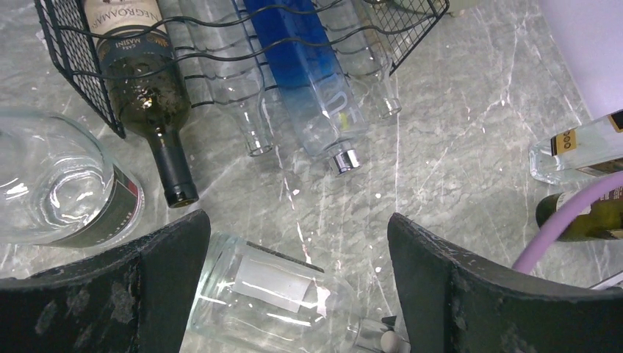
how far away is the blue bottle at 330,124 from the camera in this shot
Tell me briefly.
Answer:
Around 34.2 cm.
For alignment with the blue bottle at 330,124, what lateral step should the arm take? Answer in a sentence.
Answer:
It's 2.5 cm right.
